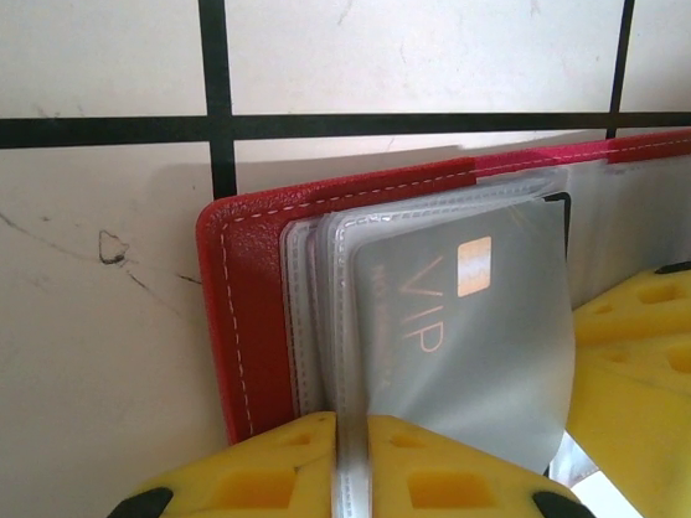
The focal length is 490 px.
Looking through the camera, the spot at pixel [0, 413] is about 7.3 cm away.
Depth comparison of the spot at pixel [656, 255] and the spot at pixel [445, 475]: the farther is the spot at pixel [656, 255].
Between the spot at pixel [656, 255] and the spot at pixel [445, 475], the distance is 10.8 cm.
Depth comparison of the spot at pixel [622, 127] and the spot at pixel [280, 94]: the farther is the spot at pixel [622, 127].
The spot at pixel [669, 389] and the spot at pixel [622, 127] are 6.9 cm apart.
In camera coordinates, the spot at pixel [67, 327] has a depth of 7.5 cm.
